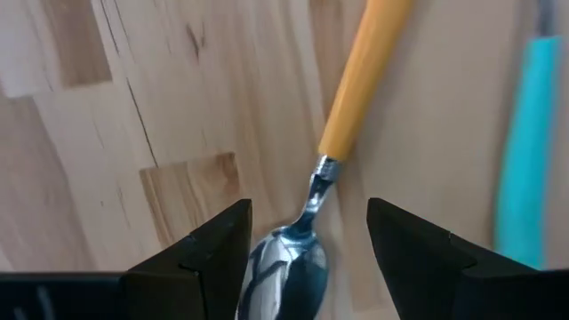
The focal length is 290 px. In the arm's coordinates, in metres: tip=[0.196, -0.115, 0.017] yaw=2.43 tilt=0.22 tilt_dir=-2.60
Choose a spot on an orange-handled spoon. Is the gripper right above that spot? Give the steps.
Orange-handled spoon: at (356, 98)
Spot straight below the gripper: (304, 196)
Gap right in the image ≈ 0.022 m
Gap up in the image ≈ 0.044 m
Image right, in the arm's axes = (cos(yaw), sin(yaw)) = (cos(2.43), sin(2.43)) = (-0.757, 0.653)
Image up, in the arm's axes = (-sin(yaw), cos(yaw)) = (-0.653, -0.757)
Move = gap right · image right + gap up · image up = 0.022 · (-0.757, 0.653) + 0.044 · (-0.653, -0.757) = (-0.045, -0.019) m
Goal = tip + move = (0.196, -0.115) + (-0.045, -0.019) = (0.151, -0.134) m
Length of the move = √((-0.045)² + (-0.019)²) = 0.049 m
Lined up (within 0.02 m)? 0.049 ≥ 0.02, so no
